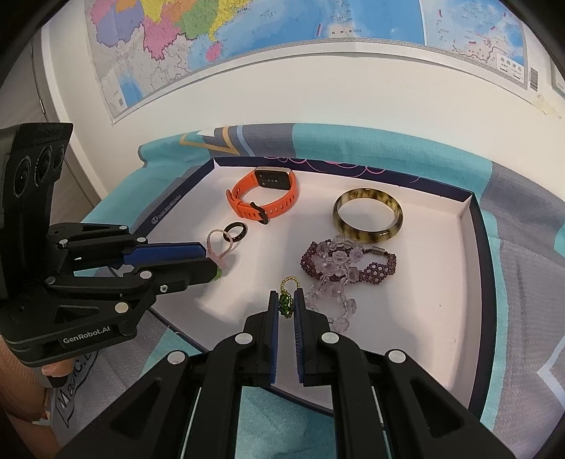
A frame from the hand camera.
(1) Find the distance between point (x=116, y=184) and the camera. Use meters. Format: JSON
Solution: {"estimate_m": 0.769}
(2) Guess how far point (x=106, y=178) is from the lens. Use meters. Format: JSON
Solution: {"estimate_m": 0.801}
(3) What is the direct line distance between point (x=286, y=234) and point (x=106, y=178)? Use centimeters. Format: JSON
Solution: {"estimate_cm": 115.7}
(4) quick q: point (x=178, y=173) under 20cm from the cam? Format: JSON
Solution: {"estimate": false}
